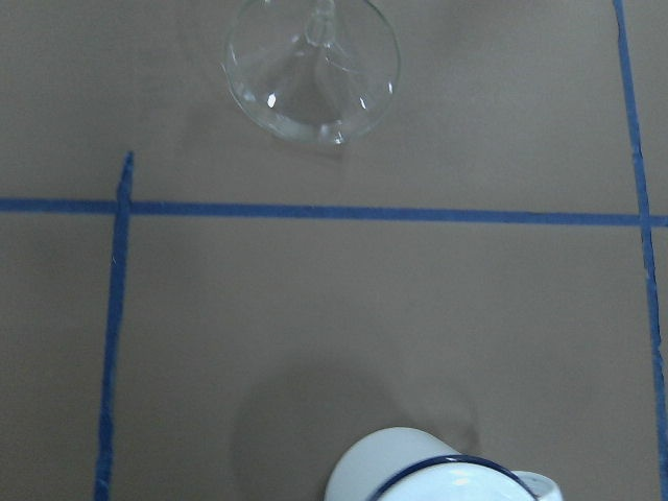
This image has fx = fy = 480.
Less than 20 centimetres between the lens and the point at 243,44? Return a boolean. false
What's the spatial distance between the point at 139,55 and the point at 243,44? 73 millimetres
